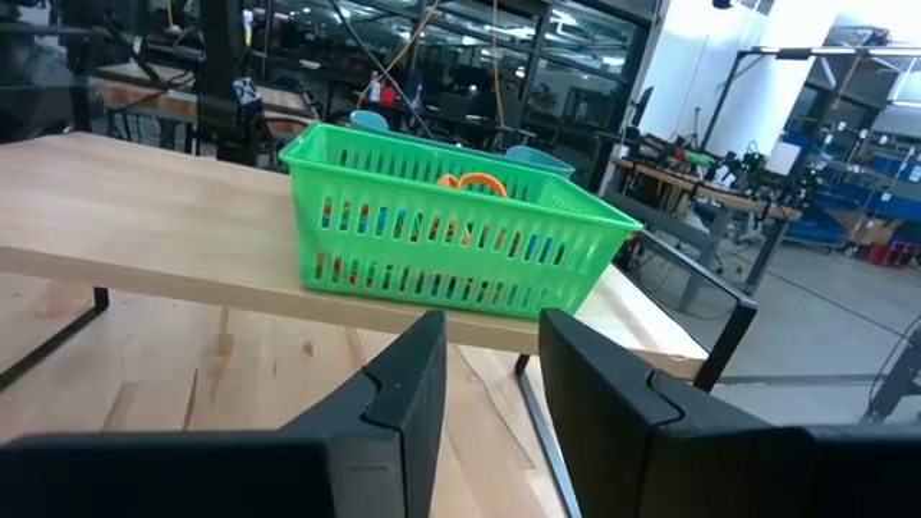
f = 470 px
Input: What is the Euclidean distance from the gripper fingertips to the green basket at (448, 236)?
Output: 9.4 centimeters
